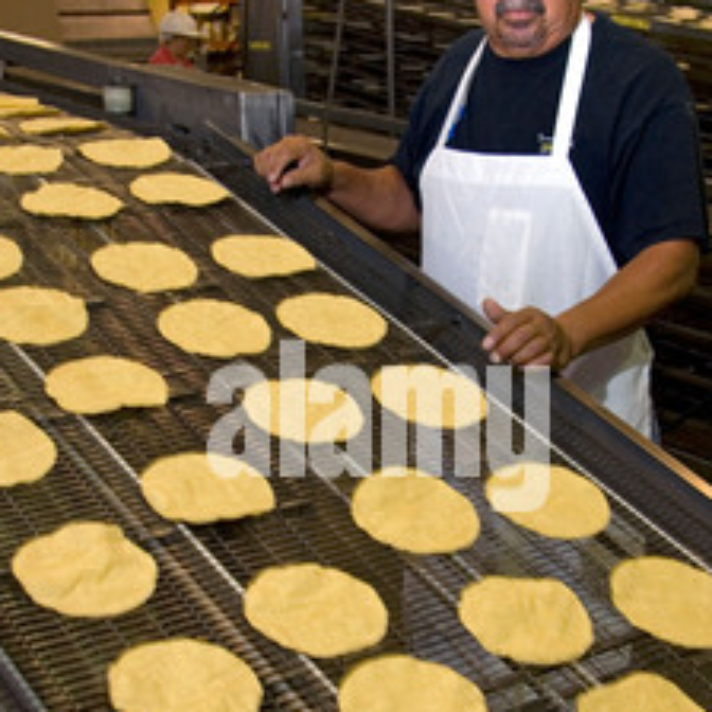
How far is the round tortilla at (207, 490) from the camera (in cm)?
148.9
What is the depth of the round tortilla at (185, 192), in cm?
215.4
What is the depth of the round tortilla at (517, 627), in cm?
138.2
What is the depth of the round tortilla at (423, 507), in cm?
151.4
